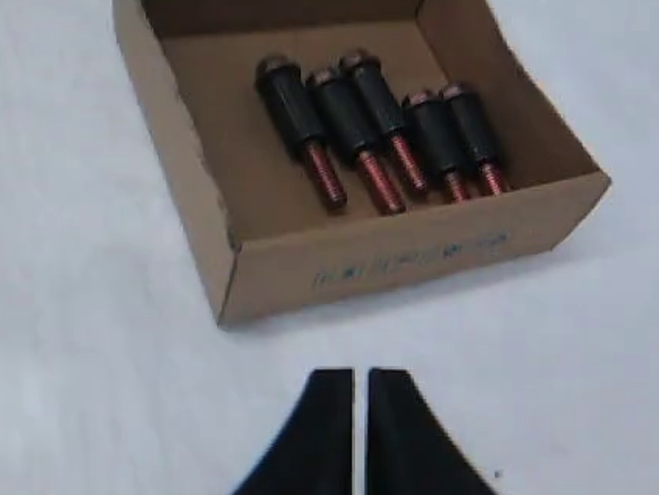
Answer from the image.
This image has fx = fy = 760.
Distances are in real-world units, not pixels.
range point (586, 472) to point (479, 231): 11.3 centimeters
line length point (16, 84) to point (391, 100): 17.2 centimeters
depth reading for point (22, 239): 31.1 centimeters
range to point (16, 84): 35.3 centimeters
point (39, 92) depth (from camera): 35.3 centimeters
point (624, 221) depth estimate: 39.7 centimeters
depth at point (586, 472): 32.7 centimeters
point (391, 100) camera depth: 35.9 centimeters
